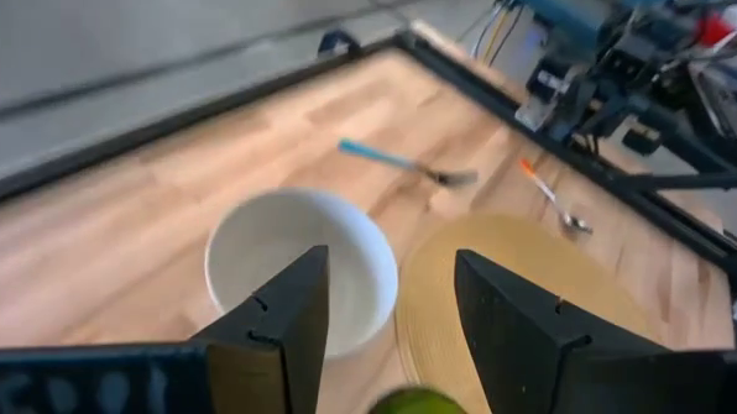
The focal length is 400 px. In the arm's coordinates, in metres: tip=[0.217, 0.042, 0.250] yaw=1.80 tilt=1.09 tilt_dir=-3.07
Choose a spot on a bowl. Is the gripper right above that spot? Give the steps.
Bowl: at (289, 220)
Going straight down, the gripper lands: below the picture
Gap right in the picture: about -0.011 m
Gap up in the picture: about 0.189 m
Picture right, in the arm's axes = (cos(yaw), sin(yaw)) = (cos(1.80), sin(1.80)) = (-0.227, 0.974)
Picture up, in the arm's axes = (-sin(yaw), cos(yaw)) = (-0.974, -0.227)
Move = gap right * picture right + gap up * picture up = -0.011 * (-0.227, 0.974) + 0.189 * (-0.974, -0.227) = (-0.182, -0.054) m
Target = tip + move = (0.217, 0.042) + (-0.182, -0.054) = (0.035, -0.012) m
Distance to move = sqrt((-0.182)^2 + (-0.054)^2) = 0.190 m
Lined up (within 0.02 m)? 0.190 >= 0.02, so no
